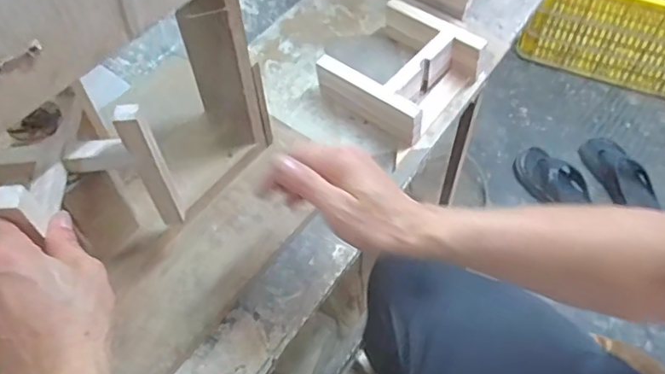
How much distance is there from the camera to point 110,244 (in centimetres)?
54.6

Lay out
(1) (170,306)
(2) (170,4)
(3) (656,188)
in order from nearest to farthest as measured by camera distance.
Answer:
1. (2) (170,4)
2. (1) (170,306)
3. (3) (656,188)

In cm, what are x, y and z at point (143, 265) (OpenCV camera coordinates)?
(-19.4, 8.1, 57.0)

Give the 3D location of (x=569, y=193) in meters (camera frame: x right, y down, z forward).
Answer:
(0.603, 0.016, 1.351)

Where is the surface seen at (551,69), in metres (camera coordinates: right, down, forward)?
(0.678, -0.363, 1.636)

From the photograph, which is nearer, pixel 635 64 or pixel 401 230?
pixel 401 230

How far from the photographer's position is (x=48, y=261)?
371mm

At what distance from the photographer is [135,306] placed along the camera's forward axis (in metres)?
0.549

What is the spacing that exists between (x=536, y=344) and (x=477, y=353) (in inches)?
2.41

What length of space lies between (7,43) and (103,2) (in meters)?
0.067

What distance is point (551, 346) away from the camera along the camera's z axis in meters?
0.553

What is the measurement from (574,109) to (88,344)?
151.2 cm

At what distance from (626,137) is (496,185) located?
0.403 m

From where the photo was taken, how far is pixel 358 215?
0.420 metres

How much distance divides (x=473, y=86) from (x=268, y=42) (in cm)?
29.3

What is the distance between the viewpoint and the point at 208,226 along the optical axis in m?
0.600

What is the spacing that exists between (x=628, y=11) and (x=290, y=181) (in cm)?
147.7

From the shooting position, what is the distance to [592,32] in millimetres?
1530

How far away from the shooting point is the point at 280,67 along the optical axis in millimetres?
741

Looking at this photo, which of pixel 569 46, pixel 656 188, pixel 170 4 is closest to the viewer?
pixel 170 4

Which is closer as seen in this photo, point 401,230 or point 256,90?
point 401,230

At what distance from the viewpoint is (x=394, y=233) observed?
42.6 cm

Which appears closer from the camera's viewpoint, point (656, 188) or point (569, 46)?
point (656, 188)
